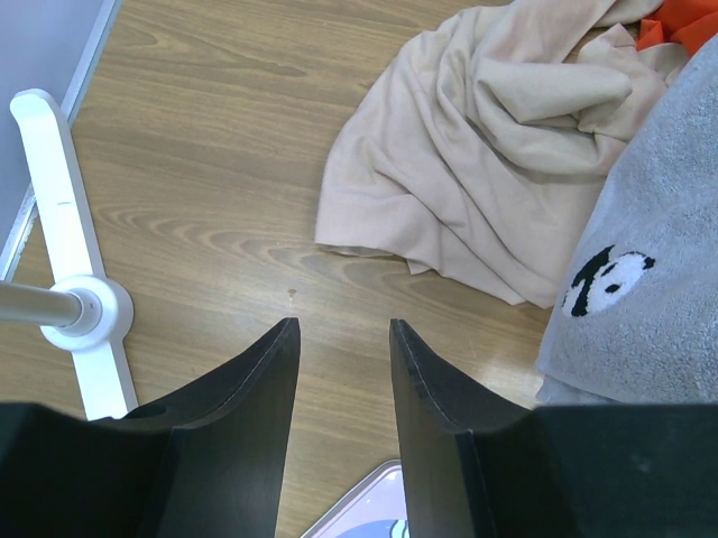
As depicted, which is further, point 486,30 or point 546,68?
point 486,30

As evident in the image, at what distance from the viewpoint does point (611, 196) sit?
0.952 ft

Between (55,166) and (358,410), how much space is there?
0.311 meters

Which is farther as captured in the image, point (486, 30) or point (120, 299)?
point (486, 30)

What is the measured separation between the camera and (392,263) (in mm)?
368

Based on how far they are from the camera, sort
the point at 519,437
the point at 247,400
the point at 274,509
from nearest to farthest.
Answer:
1. the point at 519,437
2. the point at 247,400
3. the point at 274,509

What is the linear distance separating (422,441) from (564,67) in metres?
0.324

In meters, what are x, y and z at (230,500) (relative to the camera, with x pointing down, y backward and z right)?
(0.038, -0.073, -0.022)

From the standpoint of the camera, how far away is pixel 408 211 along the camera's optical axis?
345 millimetres

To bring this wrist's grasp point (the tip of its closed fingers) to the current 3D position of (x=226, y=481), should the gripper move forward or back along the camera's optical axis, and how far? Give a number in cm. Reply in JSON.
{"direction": "back", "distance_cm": 7.9}

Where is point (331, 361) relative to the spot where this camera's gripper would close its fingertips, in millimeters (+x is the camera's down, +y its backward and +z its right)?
(51, -204, -18)

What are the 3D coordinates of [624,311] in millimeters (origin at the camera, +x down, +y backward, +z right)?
(16, -194, 117)

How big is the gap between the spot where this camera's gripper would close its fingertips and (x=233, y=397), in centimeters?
7.0

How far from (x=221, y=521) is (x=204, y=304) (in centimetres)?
30.2

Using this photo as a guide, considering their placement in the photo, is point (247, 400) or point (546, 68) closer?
point (247, 400)

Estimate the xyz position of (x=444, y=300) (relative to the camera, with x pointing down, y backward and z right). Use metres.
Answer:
(0.022, -0.365, 0.069)

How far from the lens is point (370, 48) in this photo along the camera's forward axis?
0.396 meters

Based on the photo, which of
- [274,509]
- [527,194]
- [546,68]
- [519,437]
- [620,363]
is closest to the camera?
[519,437]

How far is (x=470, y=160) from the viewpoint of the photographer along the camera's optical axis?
0.351 m

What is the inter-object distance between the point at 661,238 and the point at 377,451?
24.4 cm

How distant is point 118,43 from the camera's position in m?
0.386

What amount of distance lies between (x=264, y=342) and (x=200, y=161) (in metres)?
0.300

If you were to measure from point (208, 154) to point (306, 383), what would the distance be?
21.1 cm

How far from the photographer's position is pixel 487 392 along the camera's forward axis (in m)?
0.086

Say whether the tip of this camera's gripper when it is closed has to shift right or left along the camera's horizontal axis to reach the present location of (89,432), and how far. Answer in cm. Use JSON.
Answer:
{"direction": "left", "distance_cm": 1.9}

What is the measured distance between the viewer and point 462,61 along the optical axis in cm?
36.5

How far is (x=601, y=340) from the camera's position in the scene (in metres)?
0.200
